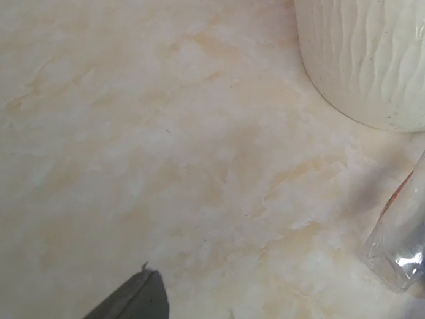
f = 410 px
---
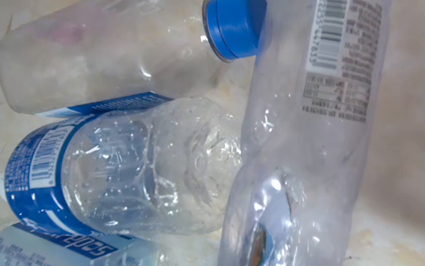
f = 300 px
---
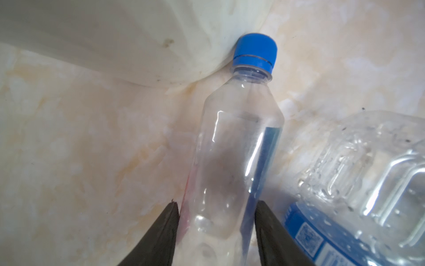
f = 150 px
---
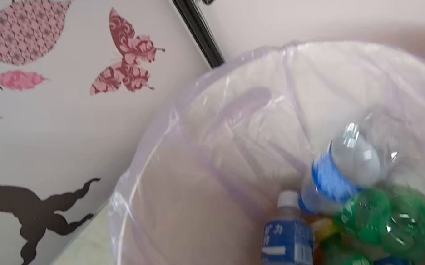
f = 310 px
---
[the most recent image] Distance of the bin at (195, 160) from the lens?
308 millimeters
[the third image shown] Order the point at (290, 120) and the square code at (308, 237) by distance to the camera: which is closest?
the square code at (308, 237)
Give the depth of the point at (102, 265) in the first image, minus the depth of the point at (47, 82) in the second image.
204 millimeters
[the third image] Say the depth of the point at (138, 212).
154 millimeters
